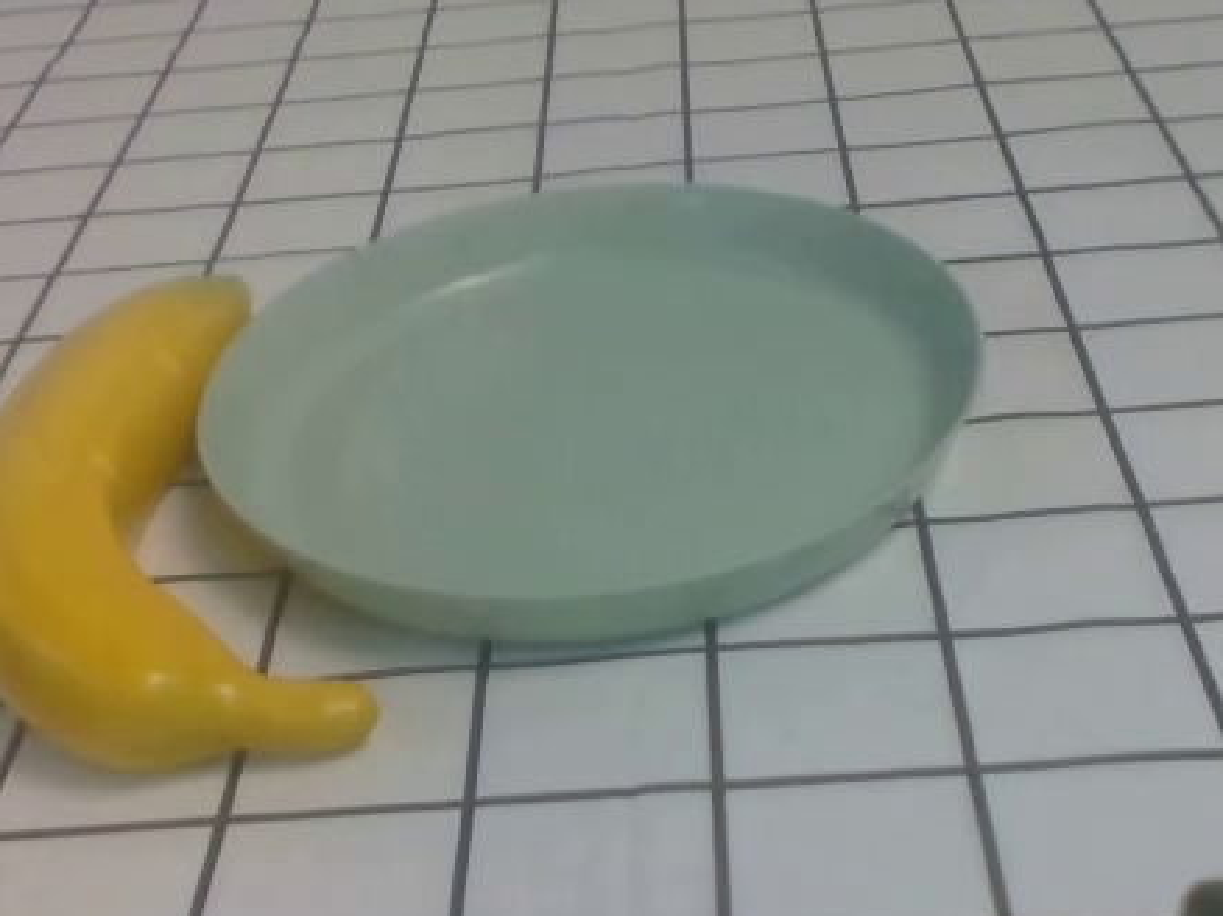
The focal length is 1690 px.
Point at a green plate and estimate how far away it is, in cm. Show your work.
Position in the image: (587, 383)
Opposite edges: (202, 414), (964, 414)
Span in pixels = 964 - 202 = 762 px
Actual span: about 18.3 cm
Depth = focal length * actual span / span in pixels = 1690 * 18.3 / 762 = 40.6 cm
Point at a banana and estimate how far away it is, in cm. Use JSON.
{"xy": [68, 579], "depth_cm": 34.7}
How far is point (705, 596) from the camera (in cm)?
35.4
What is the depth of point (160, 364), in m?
0.42
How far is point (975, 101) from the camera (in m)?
0.58
